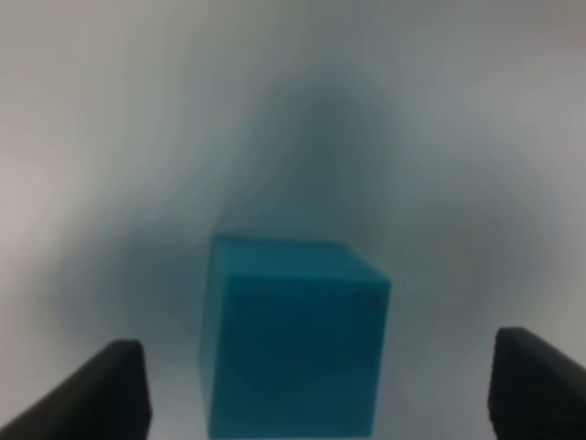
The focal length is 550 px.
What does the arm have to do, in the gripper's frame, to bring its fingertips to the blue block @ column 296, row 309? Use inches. left: 0.1 in, up: 0.4 in, forward: 0.2 in
